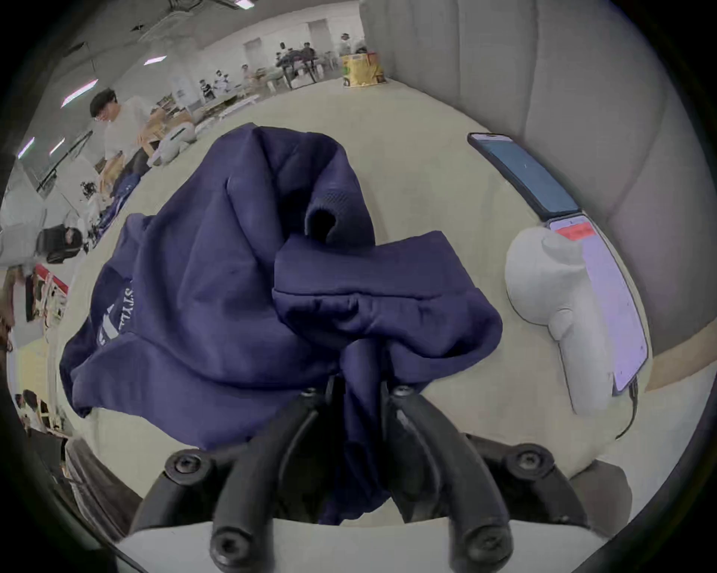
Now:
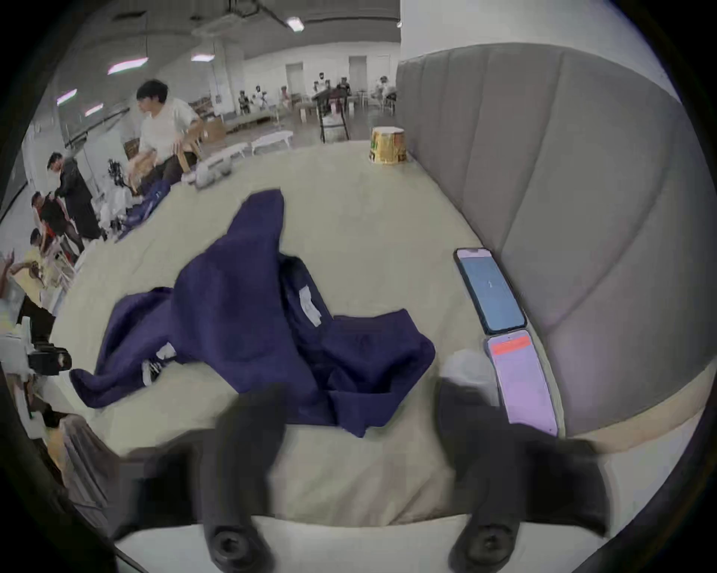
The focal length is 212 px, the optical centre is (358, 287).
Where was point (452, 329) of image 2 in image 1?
[498, 212]
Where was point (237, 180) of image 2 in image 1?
[203, 141]
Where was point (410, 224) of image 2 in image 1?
[405, 120]
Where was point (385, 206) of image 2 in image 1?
[371, 111]
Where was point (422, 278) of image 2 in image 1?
[437, 161]
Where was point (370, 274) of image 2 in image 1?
[365, 164]
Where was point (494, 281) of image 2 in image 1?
[527, 163]
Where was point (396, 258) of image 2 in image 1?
[397, 146]
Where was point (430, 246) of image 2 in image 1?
[436, 134]
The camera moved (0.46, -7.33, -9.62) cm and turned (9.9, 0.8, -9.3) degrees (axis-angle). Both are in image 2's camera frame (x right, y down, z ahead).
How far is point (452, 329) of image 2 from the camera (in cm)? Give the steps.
Same point in image 1: (498, 212)
Lens distortion: too large to triangulate
Estimated depth ~ 25.7 cm
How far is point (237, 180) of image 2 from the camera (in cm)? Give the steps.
Same point in image 1: (203, 141)
Lens distortion: too large to triangulate
Estimated depth ~ 61.8 cm
